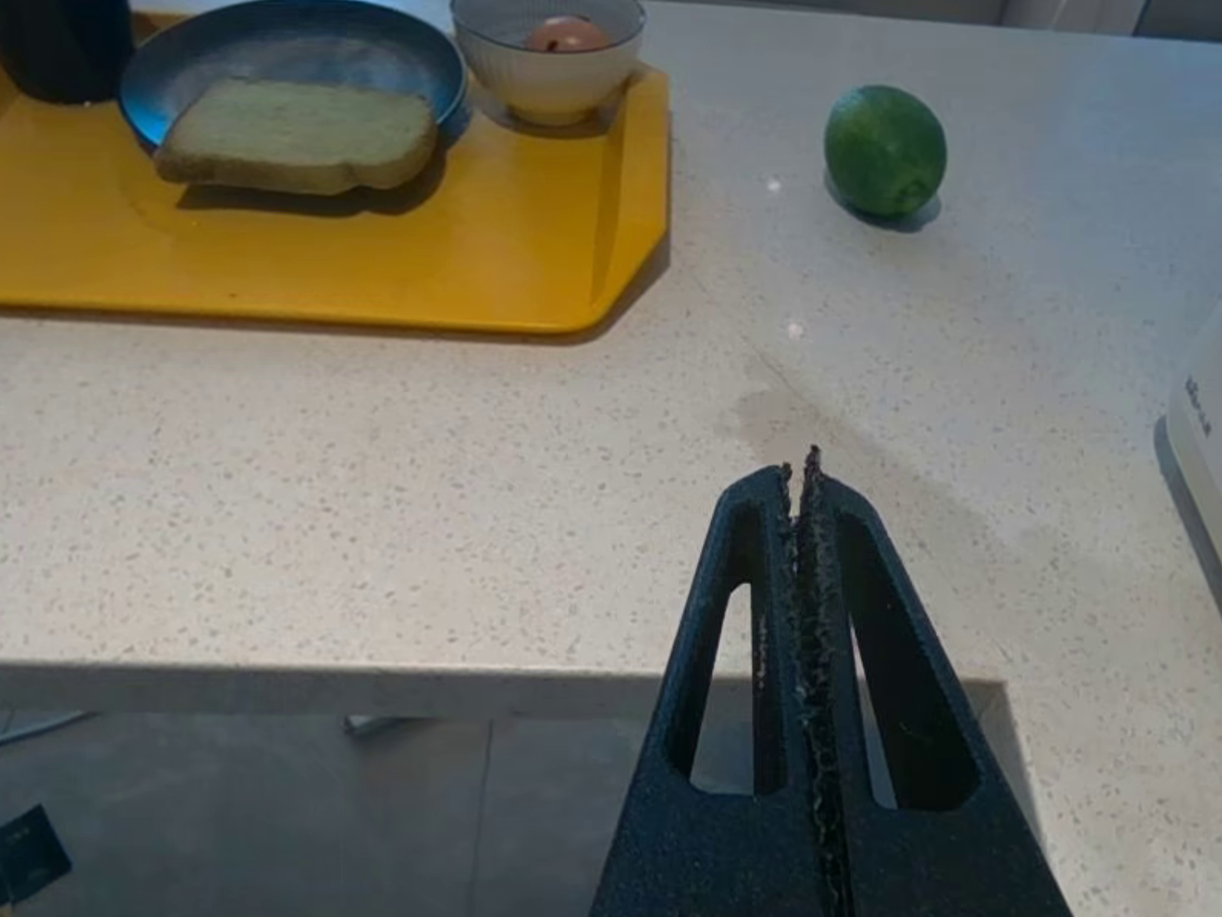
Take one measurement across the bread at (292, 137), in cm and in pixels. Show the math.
Actual size: about 13.8 cm
Endpoints: (171, 129), (434, 147)
Size in the image = sqrt((434 - 171)^2 + (147 - 129)^2) = 264 px
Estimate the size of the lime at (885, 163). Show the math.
Actual size: about 7.2 cm
Endpoints: (885, 86), (885, 217)
Size in the image = 217 - 86 = 131 px
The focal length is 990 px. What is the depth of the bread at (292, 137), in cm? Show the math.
Distance from the camera = focal length * actual size / size in the image = 990 * 13.8 / 264 = 51.8 cm
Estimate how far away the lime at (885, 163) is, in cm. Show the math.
Distance from the camera = focal length * actual size / size in the image = 990 * 7.2 / 131 = 54.4 cm
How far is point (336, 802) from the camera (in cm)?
123.3
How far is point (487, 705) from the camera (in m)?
0.392
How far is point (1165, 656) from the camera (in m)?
0.411
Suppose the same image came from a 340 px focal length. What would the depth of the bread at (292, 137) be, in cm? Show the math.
Distance from the camera = focal length * actual size / size in the image = 340 * 13.8 / 264 = 17.8 cm
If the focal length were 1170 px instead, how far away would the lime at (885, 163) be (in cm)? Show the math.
Distance from the camera = focal length * actual size / size in the image = 1170 * 7.2 / 131 = 64.3 cm
